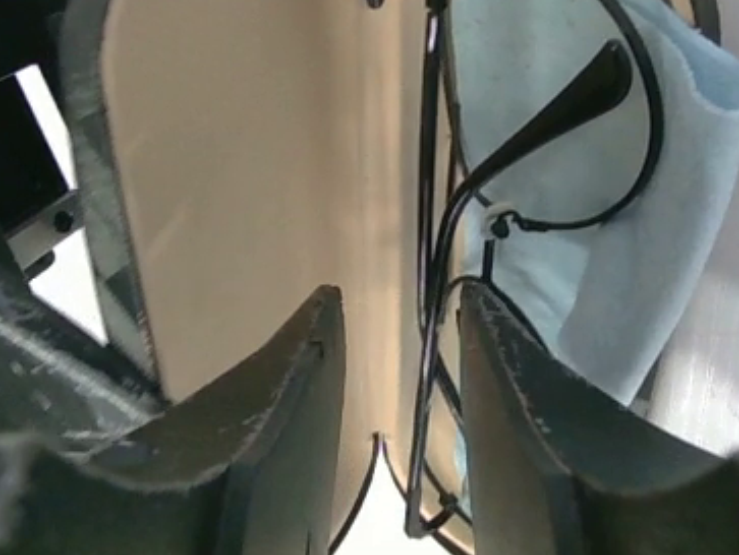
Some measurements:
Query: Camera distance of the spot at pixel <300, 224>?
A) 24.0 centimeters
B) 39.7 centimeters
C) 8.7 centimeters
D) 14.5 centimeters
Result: D) 14.5 centimeters
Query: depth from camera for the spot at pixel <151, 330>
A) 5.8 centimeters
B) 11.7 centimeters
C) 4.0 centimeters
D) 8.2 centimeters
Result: B) 11.7 centimeters
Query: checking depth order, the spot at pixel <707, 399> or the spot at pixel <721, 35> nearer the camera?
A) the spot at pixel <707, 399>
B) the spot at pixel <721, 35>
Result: B) the spot at pixel <721, 35>
